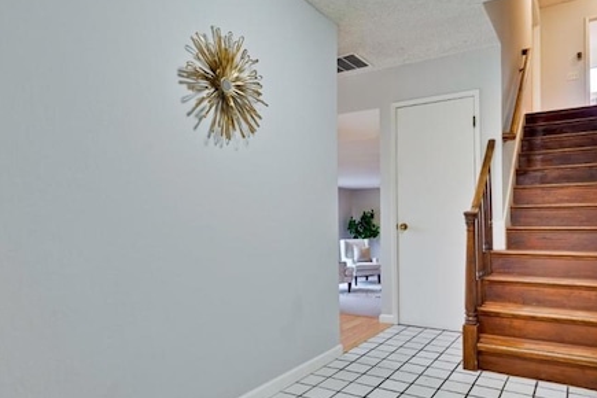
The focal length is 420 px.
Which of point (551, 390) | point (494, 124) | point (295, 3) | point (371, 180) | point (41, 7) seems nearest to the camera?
point (41, 7)

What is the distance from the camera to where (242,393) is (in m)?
2.15

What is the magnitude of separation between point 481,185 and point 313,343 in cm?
163

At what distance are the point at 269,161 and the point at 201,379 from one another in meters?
1.16

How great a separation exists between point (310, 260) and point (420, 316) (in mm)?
1544

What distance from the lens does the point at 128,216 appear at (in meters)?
1.68

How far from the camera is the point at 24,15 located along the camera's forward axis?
4.59ft

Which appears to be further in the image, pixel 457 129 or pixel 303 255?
pixel 457 129

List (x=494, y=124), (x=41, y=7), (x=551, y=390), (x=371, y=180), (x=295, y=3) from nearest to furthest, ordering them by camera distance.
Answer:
(x=41, y=7), (x=551, y=390), (x=295, y=3), (x=494, y=124), (x=371, y=180)

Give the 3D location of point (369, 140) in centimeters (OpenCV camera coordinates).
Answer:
(92, -74, 538)

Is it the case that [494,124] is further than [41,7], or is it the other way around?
[494,124]

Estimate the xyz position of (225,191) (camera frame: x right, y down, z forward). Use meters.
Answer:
(-0.35, -0.03, 2.12)

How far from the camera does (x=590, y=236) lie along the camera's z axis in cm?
301

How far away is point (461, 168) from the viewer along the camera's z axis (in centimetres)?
356

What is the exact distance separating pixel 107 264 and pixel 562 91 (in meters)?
7.11

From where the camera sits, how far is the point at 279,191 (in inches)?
97.0

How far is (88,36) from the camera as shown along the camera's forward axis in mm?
1574

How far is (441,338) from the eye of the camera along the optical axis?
3.29m

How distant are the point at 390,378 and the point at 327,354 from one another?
486 mm

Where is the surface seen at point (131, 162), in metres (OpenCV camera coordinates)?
(-0.65, -0.14, 1.70)

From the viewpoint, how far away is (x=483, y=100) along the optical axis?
347cm

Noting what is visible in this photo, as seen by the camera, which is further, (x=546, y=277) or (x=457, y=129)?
(x=457, y=129)

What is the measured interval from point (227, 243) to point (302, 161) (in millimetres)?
798
